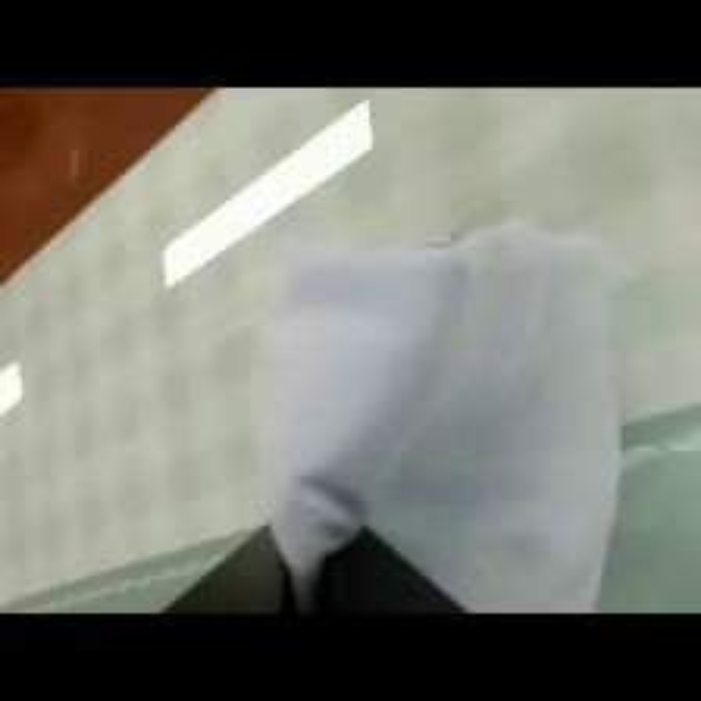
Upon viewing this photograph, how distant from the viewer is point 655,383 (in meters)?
0.375

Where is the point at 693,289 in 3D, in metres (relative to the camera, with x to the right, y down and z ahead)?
(0.197, -0.051, 0.365)

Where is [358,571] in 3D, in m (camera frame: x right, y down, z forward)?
(0.012, 0.039, 0.154)

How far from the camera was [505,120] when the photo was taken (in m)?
0.435

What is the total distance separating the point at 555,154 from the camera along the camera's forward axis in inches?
16.36

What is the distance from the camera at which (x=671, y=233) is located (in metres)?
0.373

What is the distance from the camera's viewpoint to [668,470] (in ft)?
1.220

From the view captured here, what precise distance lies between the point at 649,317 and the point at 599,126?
0.113 metres

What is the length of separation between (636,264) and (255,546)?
0.306m

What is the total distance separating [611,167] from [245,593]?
1.157 feet

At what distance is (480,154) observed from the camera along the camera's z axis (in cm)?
44.4

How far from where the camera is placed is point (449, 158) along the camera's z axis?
457 millimetres

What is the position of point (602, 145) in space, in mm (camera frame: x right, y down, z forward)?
(165, -135, 399)

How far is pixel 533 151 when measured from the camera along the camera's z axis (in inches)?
16.70

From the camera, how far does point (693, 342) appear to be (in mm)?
364
